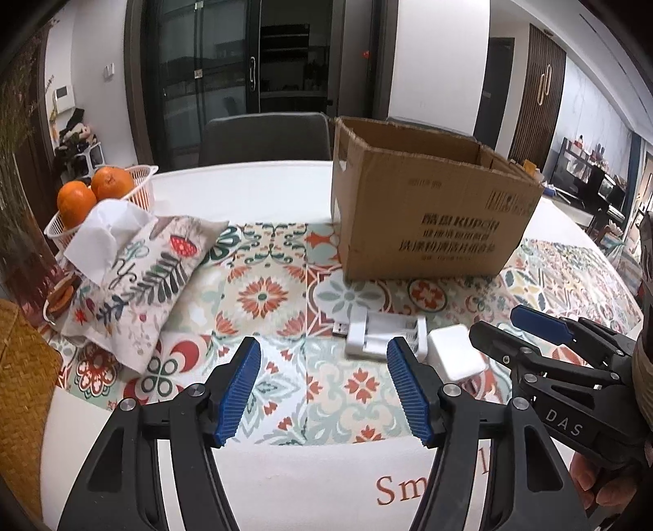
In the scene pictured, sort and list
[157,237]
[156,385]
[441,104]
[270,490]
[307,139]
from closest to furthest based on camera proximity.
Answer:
[270,490] < [156,385] < [157,237] < [307,139] < [441,104]

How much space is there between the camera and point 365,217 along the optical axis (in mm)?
215

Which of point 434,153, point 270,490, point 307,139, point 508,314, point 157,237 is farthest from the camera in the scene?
point 307,139

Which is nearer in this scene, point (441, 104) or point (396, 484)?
point (396, 484)

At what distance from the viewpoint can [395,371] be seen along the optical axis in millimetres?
103

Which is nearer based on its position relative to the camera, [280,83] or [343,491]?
[343,491]

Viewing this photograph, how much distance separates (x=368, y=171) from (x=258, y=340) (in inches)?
6.81

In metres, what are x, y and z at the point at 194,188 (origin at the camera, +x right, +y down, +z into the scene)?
(-0.271, -0.186, 0.452)

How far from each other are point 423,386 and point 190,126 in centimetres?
171.2

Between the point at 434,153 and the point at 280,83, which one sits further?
the point at 280,83

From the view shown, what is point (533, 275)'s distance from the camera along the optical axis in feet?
1.001

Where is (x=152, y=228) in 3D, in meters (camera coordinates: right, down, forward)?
(-0.191, -0.055, 0.229)

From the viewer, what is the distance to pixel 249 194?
426 millimetres

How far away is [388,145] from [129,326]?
1.176 ft

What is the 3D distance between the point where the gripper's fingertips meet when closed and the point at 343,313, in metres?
0.119

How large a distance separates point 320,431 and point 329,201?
1.155 ft

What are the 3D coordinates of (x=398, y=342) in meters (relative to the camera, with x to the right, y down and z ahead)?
(0.034, 0.029, 0.108)

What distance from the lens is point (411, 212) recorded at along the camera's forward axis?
212 mm

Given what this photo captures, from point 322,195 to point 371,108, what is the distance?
1173 millimetres

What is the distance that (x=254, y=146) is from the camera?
0.590 meters

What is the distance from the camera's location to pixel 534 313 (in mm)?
138

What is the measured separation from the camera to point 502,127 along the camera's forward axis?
1.886m

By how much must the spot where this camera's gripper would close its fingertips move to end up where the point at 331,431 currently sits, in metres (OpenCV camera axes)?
(0.006, 0.081, 0.035)

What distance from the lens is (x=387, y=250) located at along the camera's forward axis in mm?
246

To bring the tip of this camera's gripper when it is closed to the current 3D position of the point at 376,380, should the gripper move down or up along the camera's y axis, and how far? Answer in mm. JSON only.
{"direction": "down", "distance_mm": 52}

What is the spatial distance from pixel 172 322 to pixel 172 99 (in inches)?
62.19

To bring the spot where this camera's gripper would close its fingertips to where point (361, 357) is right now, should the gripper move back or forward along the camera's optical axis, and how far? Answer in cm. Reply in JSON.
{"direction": "forward", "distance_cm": 8.2}
